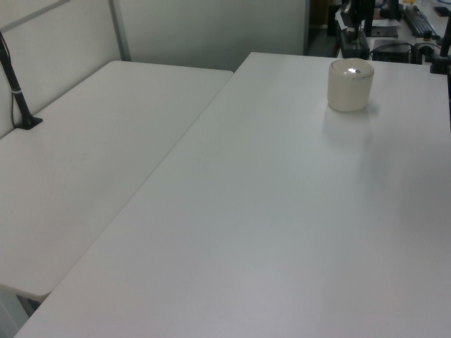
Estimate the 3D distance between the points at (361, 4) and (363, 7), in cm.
2.6
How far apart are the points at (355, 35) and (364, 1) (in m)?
0.087
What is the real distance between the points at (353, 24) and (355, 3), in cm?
5.2
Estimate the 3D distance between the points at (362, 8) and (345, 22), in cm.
5.7
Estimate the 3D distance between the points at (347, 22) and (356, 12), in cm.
3.2
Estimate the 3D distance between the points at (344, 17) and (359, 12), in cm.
4.5
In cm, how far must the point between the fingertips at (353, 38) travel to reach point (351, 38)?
1.4
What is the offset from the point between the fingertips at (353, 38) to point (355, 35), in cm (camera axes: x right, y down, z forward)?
0.1, -0.2, -1.7
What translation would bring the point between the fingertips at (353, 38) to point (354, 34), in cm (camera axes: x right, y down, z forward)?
-0.1, -0.4, -1.7
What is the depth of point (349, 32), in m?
1.141
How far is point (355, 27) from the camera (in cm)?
113.0
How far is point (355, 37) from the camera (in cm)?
114.6
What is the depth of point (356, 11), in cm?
109.3
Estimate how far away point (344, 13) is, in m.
1.071
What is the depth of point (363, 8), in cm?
110.6
